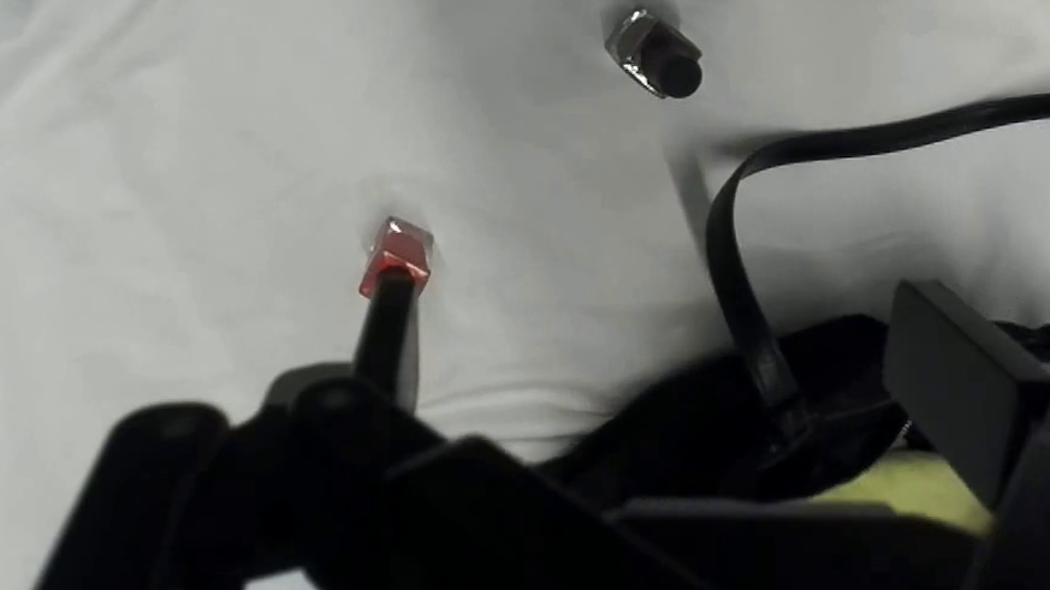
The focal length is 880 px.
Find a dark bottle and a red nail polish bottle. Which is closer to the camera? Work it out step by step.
Dark bottle: at (647, 47), depth ≈ 38.2 cm
Red nail polish bottle: at (399, 254), depth ≈ 44.5 cm
Compare the depths: 38.2 < 44.5
Answer: dark bottle
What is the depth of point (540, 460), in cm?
49.5
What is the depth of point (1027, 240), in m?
0.461
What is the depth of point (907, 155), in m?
0.445
